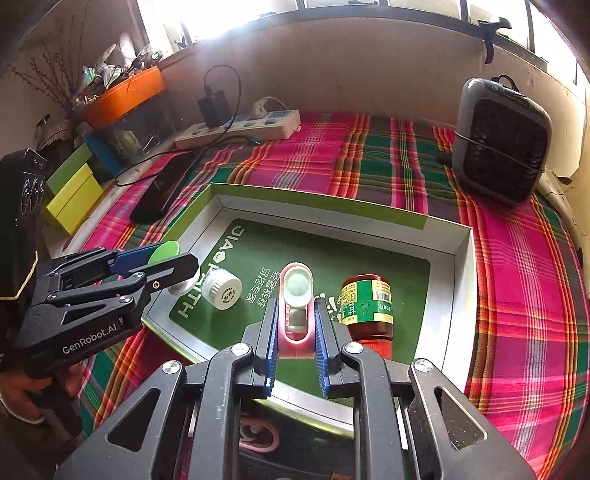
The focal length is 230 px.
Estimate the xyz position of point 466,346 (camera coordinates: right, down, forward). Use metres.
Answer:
(0.096, 0.055, 0.090)

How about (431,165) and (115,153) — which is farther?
(115,153)

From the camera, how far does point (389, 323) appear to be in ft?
0.370

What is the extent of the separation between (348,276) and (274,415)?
109 mm

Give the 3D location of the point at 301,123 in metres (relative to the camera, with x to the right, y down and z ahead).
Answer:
(0.015, -0.218, 0.358)

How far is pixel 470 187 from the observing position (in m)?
0.199

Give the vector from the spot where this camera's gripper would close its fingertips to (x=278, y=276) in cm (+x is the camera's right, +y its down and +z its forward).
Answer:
(-1.2, -1.4, 4.7)

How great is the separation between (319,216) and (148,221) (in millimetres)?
232

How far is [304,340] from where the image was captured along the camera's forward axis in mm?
97

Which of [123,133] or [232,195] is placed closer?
[232,195]

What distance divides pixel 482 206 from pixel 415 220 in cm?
12.2

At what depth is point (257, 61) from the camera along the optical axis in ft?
1.063

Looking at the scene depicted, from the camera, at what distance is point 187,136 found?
384mm

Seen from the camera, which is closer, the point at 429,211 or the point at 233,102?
the point at 429,211

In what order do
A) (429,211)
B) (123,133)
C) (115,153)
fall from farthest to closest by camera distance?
1. (115,153)
2. (123,133)
3. (429,211)

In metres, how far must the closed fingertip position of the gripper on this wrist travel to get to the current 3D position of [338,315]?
0.037

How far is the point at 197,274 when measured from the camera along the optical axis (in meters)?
0.168

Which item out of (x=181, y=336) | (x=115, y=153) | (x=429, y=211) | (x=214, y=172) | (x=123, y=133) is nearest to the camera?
(x=181, y=336)

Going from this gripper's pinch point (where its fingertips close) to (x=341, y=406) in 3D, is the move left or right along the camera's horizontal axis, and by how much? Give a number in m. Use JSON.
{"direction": "right", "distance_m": 0.028}

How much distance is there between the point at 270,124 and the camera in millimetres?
320

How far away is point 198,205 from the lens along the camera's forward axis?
211mm

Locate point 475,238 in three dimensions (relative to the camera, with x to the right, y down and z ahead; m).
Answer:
(0.172, -0.009, 0.163)

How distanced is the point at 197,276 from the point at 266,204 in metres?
0.091

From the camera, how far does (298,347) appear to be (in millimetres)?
97

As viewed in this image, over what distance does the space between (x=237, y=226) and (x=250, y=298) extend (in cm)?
8.1

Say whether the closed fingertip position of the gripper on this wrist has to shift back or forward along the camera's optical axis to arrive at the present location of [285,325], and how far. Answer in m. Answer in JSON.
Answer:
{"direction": "back", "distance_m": 0.026}

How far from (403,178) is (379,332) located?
18.6 cm
